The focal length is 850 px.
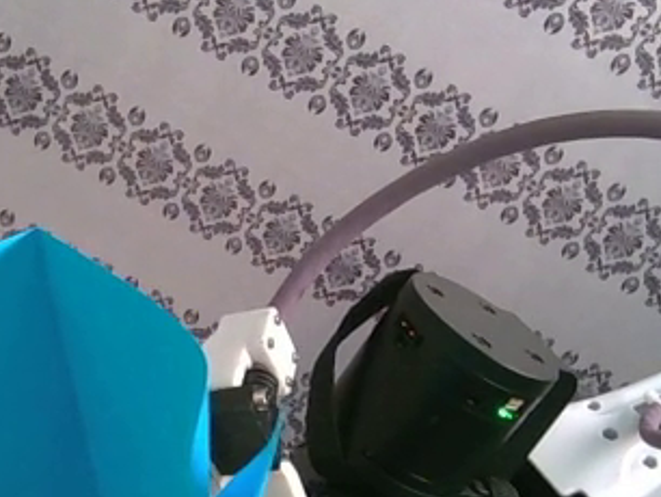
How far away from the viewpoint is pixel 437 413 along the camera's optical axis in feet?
0.851

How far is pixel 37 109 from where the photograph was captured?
2.179ft

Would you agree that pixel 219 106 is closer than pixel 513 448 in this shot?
No

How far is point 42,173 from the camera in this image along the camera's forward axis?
682 mm

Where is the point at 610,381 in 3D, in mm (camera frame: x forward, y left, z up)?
(778, -242, -118)

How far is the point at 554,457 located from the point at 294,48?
1.325 ft

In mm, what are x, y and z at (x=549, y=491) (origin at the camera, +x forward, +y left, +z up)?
(337, -84, -94)

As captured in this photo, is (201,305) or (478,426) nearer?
(478,426)

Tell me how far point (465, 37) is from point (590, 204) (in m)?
0.170

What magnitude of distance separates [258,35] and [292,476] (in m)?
0.461

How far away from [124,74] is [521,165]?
0.320 m

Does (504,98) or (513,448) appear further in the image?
(504,98)

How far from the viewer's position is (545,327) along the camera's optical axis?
29.77 inches

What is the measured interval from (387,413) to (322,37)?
0.450 metres

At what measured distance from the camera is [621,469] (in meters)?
0.366

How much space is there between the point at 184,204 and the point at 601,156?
0.331m

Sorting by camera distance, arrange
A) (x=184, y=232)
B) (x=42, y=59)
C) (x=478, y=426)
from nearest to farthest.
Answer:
(x=478, y=426), (x=42, y=59), (x=184, y=232)

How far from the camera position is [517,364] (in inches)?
10.46

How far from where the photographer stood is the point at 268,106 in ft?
2.215

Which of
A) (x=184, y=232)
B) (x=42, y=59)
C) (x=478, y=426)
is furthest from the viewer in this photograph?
(x=184, y=232)

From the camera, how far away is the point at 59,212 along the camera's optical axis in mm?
694

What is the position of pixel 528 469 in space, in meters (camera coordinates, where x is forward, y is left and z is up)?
(0.339, -0.076, -0.086)

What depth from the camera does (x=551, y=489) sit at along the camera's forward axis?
0.338m
